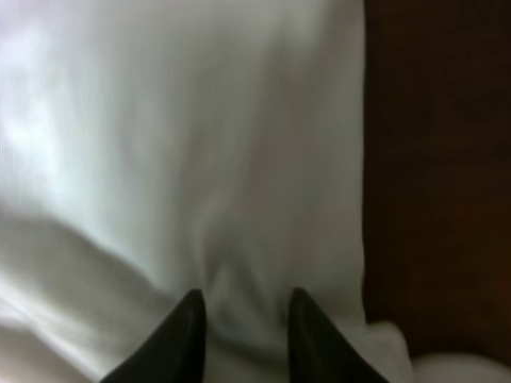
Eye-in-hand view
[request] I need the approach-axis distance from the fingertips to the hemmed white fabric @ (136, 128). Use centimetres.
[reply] About 1.8 cm.
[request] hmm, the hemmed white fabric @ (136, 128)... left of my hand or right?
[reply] left
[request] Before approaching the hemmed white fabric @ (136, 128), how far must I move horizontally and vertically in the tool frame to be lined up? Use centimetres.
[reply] 2.9 cm to the left, 4.8 cm up.
